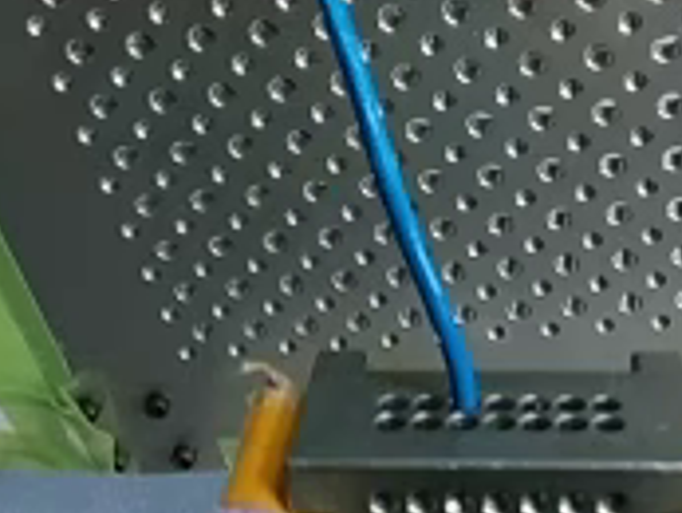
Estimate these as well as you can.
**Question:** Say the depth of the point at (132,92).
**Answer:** about 39.2 centimetres

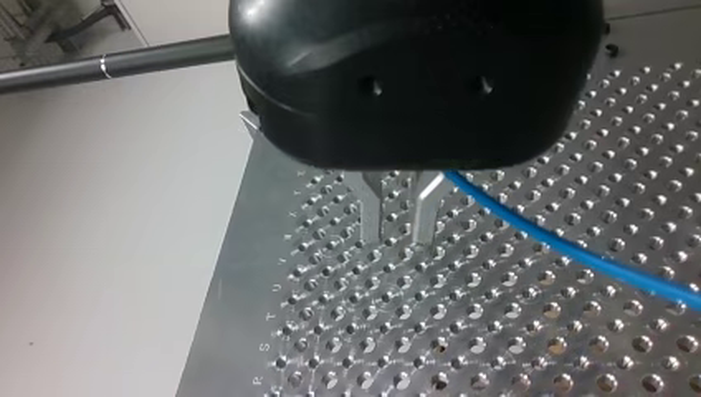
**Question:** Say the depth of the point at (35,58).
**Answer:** about 186.8 centimetres

